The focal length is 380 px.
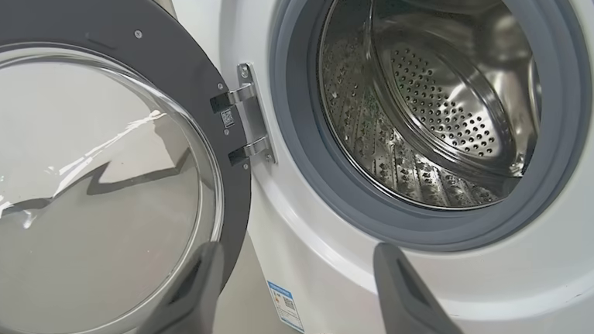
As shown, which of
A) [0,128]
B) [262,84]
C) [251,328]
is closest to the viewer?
[0,128]

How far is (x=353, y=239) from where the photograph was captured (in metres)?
0.489

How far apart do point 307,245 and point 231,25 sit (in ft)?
0.985

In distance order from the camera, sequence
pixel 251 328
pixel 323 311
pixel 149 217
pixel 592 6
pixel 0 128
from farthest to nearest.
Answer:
pixel 251 328, pixel 323 311, pixel 149 217, pixel 0 128, pixel 592 6

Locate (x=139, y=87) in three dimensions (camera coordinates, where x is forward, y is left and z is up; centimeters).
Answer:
(37.0, 15.4, 7.8)

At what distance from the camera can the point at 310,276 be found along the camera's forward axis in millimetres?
562

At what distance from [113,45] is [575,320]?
0.474 meters

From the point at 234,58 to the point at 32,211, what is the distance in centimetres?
27.9

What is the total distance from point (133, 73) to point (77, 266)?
19.6cm

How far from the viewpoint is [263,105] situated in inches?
19.05

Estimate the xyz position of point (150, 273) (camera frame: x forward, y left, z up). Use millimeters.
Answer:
(416, 165, -120)

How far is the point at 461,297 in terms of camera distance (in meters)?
0.407

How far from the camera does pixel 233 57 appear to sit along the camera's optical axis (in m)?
0.478

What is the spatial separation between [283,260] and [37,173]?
0.374m

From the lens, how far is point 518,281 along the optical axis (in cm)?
35.4

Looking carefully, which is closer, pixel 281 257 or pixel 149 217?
pixel 149 217

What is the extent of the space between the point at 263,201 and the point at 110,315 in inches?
9.87

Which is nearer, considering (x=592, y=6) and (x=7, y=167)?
(x=592, y=6)

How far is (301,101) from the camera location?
18.70 inches

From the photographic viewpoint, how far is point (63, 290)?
1.148 ft

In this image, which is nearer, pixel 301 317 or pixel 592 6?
pixel 592 6

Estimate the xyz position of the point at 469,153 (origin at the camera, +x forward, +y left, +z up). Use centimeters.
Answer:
(66.1, -29.6, 2.2)

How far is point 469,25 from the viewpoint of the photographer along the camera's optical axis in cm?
57.7
